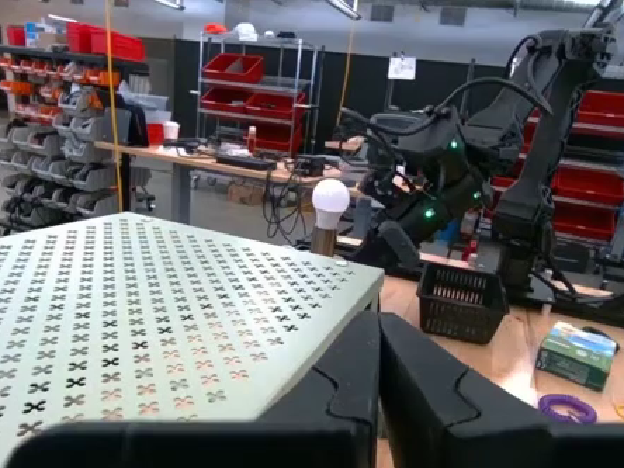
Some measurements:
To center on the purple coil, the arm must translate right.
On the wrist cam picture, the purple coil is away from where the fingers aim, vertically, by 24 cm down.
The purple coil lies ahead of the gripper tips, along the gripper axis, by 29 cm.
